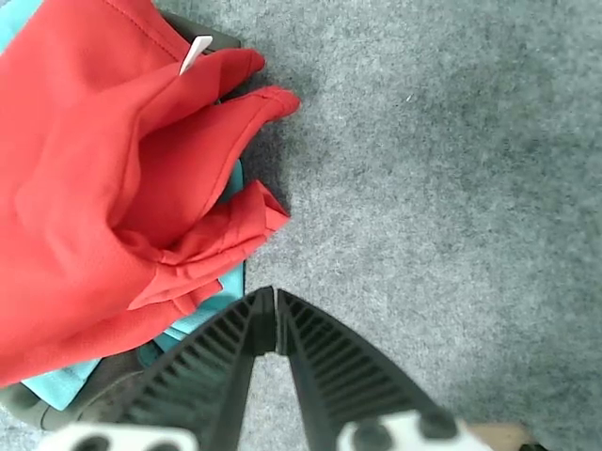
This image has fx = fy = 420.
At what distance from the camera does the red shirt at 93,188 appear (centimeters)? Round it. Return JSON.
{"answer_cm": 13}
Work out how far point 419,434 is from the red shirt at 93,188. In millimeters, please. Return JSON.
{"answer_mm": 108}
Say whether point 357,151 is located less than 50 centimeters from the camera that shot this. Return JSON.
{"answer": true}
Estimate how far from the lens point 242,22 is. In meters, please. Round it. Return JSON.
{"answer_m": 0.25}
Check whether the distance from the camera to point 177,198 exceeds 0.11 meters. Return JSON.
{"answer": true}
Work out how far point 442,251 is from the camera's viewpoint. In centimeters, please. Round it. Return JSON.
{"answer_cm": 24}
